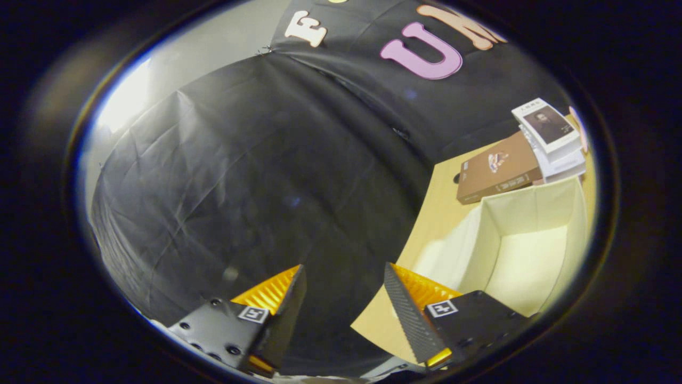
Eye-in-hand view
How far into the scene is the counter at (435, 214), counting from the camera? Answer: 22.3 inches
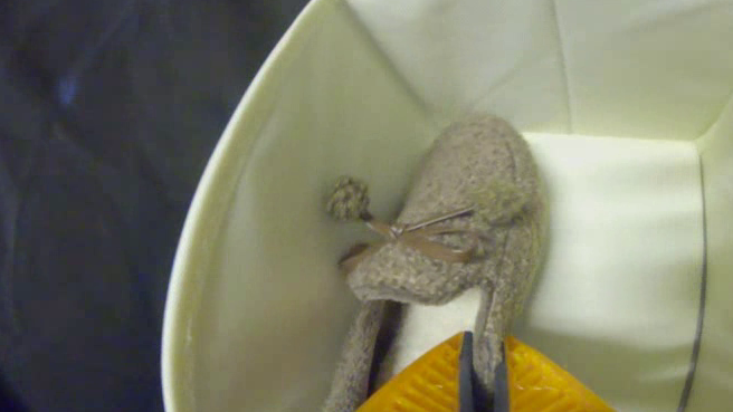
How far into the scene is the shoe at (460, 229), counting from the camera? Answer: 5.7 inches
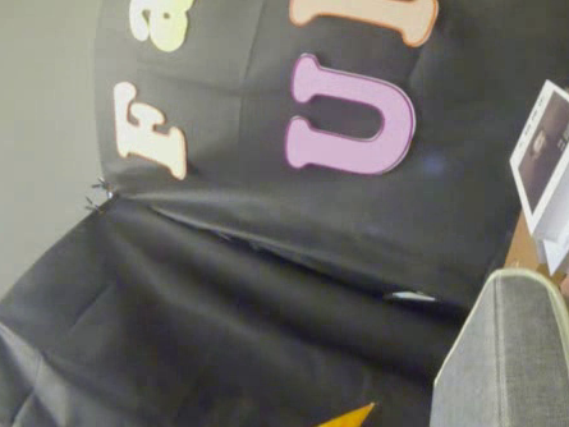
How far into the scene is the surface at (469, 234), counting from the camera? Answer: 39.4 inches
